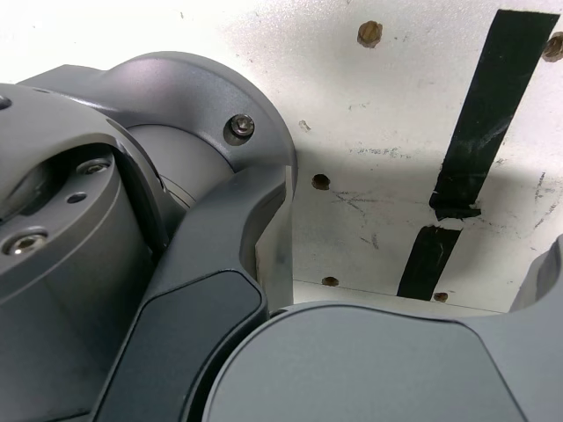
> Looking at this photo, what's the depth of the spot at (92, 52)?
143 millimetres
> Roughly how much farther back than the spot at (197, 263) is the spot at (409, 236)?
93 millimetres
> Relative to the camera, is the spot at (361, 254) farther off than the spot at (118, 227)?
yes
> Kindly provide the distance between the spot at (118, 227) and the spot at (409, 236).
139 millimetres
